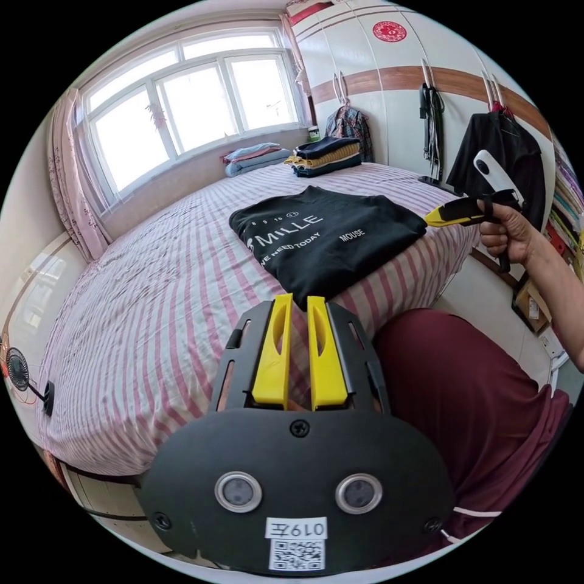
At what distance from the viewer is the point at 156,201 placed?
1.955 meters

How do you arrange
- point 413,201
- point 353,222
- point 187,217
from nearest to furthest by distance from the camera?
point 353,222
point 413,201
point 187,217

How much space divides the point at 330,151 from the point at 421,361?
134.4cm

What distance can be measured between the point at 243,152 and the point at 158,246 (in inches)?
73.36

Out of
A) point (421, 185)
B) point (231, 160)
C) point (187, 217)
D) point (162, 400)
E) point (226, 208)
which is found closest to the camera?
point (162, 400)

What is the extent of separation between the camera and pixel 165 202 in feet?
6.722

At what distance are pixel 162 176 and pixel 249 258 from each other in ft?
9.774

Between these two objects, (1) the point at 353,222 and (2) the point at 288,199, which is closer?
(1) the point at 353,222

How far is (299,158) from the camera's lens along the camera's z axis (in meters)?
1.028

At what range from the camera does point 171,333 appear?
343mm

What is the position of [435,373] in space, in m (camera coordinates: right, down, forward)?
(0.231, 0.127, 0.208)

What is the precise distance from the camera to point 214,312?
13.87 inches

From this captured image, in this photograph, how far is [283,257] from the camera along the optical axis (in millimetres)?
389

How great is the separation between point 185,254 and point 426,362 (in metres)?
0.832

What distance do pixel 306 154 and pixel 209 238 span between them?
894 millimetres

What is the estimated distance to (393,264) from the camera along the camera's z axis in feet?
1.171

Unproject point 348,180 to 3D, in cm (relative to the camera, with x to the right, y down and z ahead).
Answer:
(30.3, -65.2, 81.9)

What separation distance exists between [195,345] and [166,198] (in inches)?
119.80

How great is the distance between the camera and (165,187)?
193.2 cm

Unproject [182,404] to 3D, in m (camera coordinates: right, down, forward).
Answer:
(-0.215, 0.206, 0.245)

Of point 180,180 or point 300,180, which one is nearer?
point 300,180

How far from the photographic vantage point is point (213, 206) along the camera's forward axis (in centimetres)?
103.0

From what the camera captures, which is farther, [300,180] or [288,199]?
[300,180]
